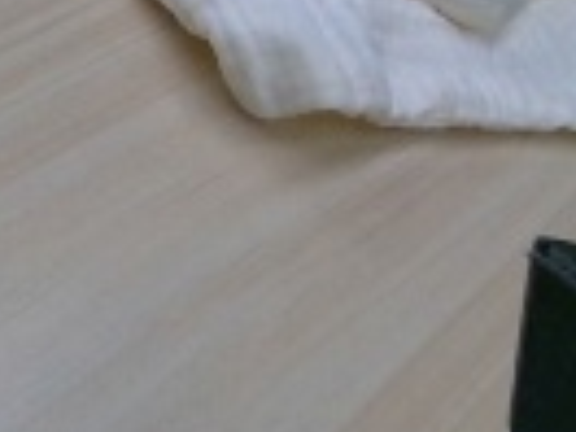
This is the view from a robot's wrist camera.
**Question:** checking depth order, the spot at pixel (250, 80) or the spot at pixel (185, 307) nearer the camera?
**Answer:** The spot at pixel (185, 307) is closer to the camera.

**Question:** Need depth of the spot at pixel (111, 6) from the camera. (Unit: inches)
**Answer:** About 9.4 inches from the camera.

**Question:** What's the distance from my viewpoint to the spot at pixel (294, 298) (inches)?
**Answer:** About 7.9 inches from the camera.

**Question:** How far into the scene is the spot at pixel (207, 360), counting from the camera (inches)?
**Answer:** It's 7.3 inches away.

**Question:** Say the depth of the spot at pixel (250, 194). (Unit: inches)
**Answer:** That's 8.5 inches.

